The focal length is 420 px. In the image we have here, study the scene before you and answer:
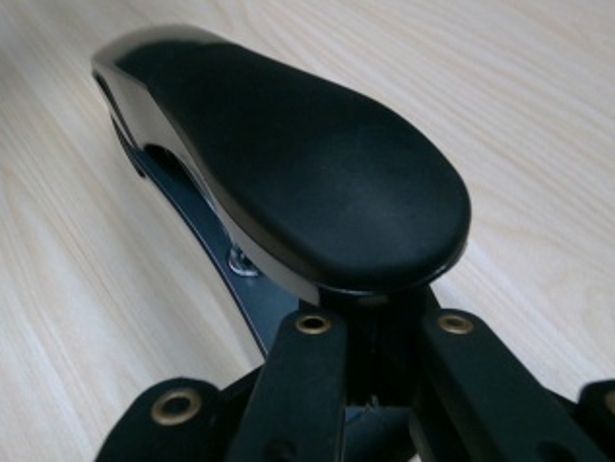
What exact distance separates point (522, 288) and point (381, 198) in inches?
5.99

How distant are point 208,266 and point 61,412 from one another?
0.087m

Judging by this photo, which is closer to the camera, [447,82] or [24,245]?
[24,245]

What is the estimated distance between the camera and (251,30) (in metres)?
0.303

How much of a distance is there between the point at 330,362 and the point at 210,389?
1.8cm

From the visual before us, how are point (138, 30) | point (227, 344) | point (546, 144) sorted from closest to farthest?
point (227, 344), point (546, 144), point (138, 30)

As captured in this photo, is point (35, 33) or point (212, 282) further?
point (35, 33)

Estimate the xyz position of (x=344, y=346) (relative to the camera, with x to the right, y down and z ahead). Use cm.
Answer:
(0.6, 1.9, 6.9)

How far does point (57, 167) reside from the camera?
24.7 cm

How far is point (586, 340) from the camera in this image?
7.42 inches

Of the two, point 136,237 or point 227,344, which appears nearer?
point 227,344

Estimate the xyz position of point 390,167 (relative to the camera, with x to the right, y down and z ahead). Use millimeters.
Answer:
(18, -13, 89)

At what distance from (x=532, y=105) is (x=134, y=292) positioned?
10.07 inches

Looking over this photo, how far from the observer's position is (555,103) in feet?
0.853

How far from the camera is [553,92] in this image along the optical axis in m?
0.265

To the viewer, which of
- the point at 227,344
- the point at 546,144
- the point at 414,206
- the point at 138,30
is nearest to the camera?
the point at 414,206

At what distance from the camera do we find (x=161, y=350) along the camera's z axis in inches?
7.63

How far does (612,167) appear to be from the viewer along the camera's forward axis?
0.235 metres

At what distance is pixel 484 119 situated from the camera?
0.255 meters

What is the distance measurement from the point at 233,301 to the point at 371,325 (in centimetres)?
13.3

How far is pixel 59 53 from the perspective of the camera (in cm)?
29.6

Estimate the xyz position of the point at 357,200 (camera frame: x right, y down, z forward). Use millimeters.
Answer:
(10, -6, 84)

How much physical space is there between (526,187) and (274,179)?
0.191m
